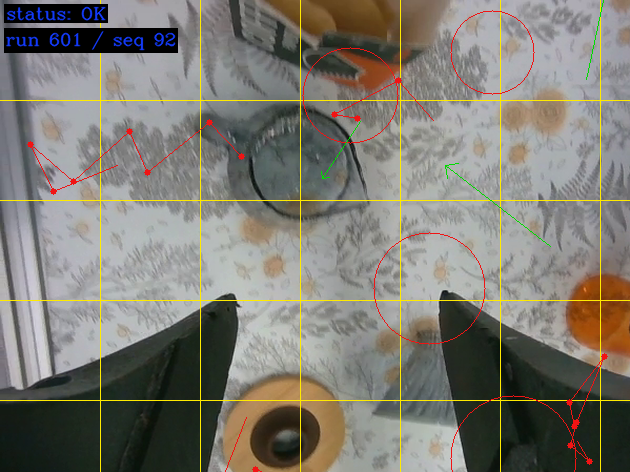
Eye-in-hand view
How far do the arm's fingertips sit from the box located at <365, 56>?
approx 0.205 m
